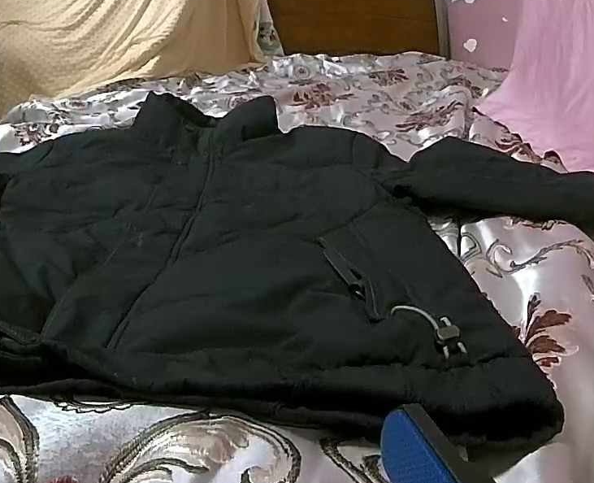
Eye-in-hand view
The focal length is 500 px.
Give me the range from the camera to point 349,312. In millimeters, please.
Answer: 259 millimeters
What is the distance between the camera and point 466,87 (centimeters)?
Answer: 109.7 centimeters
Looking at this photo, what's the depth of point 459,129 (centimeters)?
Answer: 78.4 centimeters
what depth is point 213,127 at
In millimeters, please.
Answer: 823 millimeters
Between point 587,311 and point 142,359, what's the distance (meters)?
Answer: 0.276 meters
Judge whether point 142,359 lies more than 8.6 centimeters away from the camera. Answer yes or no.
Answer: yes
